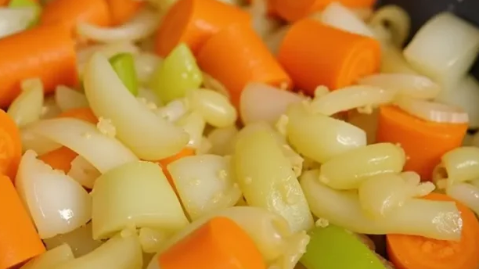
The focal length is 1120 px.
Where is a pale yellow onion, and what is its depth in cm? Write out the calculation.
Position in the image: (390, 222)
Opposite edges: (305, 196), (459, 228)
Apparent size = √((459 - 305)² + (228 - 196)²) = 157 px
True size ≈ 3.9 cm
Distance from the camera = focal length · true size / apparent size = 1120 · 3.9 / 157 = 27.8 cm
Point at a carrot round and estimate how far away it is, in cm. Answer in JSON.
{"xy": [209, 267], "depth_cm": 25.2}
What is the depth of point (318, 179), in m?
0.292
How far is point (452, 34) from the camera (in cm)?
32.9
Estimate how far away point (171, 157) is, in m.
0.297
